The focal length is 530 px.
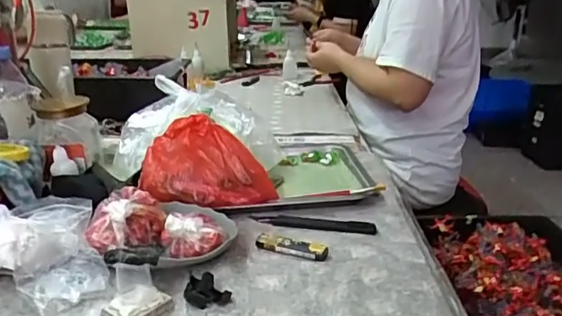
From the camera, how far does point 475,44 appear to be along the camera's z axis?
3.688 feet

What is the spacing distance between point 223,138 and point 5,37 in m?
0.361

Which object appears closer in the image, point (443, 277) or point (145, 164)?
point (443, 277)

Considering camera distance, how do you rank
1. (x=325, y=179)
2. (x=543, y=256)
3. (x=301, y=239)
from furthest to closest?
(x=543, y=256) > (x=325, y=179) > (x=301, y=239)

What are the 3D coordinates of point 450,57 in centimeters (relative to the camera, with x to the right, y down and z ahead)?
(34.1, -20.2, 106.4)

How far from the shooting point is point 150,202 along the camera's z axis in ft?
1.869

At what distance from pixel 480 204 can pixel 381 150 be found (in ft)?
1.029

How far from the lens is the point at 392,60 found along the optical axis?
1007 mm

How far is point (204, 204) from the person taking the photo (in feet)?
2.043

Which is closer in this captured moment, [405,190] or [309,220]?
[309,220]

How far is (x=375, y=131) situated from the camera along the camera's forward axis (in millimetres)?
1158

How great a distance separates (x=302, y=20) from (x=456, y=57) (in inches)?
54.81

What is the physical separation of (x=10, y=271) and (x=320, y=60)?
850 millimetres

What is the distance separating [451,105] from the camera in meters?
1.126

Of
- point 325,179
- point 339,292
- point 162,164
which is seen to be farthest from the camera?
point 325,179

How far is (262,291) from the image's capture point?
511 mm

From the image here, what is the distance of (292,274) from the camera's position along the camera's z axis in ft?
1.745

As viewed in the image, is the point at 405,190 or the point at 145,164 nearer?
the point at 145,164

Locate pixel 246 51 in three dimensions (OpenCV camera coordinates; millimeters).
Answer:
(-118, -358, 1780)

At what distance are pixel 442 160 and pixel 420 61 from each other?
24.8cm

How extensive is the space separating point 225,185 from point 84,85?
528 millimetres

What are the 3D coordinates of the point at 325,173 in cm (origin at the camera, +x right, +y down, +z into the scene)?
(6.6, 2.3, 78.8)

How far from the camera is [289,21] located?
2.415 metres
